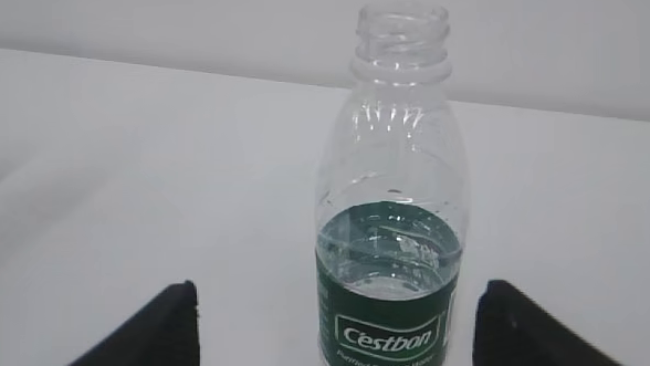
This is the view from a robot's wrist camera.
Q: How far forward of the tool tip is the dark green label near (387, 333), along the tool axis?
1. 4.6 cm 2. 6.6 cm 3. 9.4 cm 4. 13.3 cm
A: 2. 6.6 cm
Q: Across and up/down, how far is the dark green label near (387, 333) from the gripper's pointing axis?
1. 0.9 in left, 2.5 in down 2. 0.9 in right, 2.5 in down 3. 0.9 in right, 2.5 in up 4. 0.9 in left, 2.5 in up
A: 2. 0.9 in right, 2.5 in down
